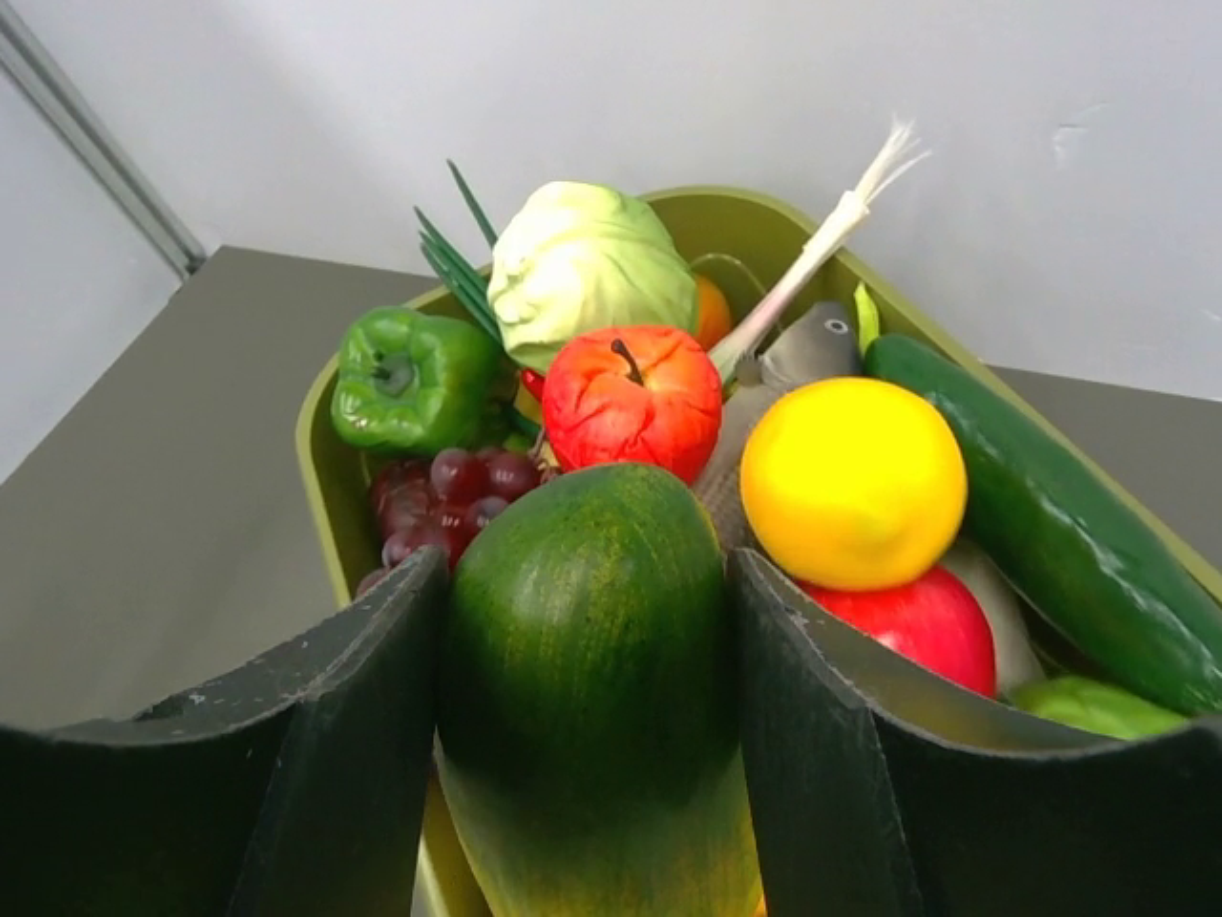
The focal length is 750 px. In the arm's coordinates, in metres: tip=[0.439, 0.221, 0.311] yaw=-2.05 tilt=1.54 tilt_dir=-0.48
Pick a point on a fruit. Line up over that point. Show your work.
Fruit: at (573, 688)
Spot straight below the gripper: (592, 566)
Offset right in the picture ≈ 0.001 m
Offset up in the picture ≈ -0.033 m
Picture right, in the arm's axes = (cos(yaw), sin(yaw)) = (cos(-2.05), sin(-2.05)) = (-0.461, -0.887)
Picture up, in the arm's axes = (-sin(yaw), cos(yaw)) = (0.887, -0.461)
Move = offset right × picture right + offset up × picture up = 0.001 × (-0.461, -0.887) + (-0.033) × (0.887, -0.461) = (-0.030, 0.014) m
Goal = tip + move = (0.439, 0.221) + (-0.030, 0.014) = (0.409, 0.235) m
Length of the move = √((-0.030)² + 0.014²) = 0.033 m
Lined up before the move (within 0.02 m)? 0.033 ≥ 0.02, so no
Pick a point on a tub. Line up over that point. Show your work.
Tub: at (316, 459)
Spot straight below the gripper: (592, 566)
Offset right in the picture ≈ -0.155 m
Offset up in the picture ≈ 0.142 m
Picture right, in the arm's axes = (cos(yaw), sin(yaw)) = (cos(-2.05), sin(-2.05)) = (-0.461, -0.887)
Picture up, in the arm's axes = (-sin(yaw), cos(yaw)) = (0.887, -0.461)
Move = offset right × picture right + offset up × picture up = -0.155 × (-0.461, -0.887) + 0.142 × (0.887, -0.461) = (0.197, 0.072) m
Goal = tip + move = (0.439, 0.221) + (0.197, 0.072) = (0.636, 0.293) m
Length of the move = √(0.197² + 0.072²) = 0.210 m
Lined up before the move (within 0.02 m)? 0.210 ≥ 0.02, so no
